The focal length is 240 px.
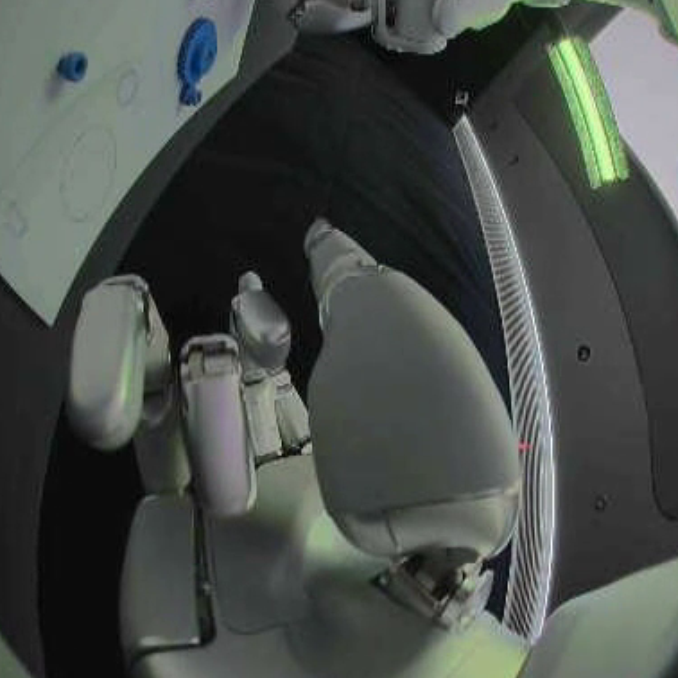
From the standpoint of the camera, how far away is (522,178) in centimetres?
162.3

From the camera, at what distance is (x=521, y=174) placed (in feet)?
5.374

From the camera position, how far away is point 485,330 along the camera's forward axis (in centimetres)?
154.7

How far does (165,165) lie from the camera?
0.240 meters

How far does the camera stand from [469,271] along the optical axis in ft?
5.289

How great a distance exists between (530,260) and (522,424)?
3.281 ft

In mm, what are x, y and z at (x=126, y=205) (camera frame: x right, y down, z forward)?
(-239, -116, 189)

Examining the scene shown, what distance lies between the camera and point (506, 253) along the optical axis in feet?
5.777

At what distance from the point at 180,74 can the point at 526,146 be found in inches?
105.24

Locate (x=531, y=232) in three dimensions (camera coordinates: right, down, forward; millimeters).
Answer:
(1588, -654, 1536)

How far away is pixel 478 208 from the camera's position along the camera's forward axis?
2129 millimetres

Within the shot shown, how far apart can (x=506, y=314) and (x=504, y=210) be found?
2.648 ft

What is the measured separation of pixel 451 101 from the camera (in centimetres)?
227.3

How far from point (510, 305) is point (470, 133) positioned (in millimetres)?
1886

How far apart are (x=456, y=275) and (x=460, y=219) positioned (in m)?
0.578

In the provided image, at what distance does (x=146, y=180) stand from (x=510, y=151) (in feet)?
9.200

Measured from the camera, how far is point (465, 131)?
7.685ft

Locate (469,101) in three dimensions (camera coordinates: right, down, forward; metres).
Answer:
(1.727, -2.387, 2.241)
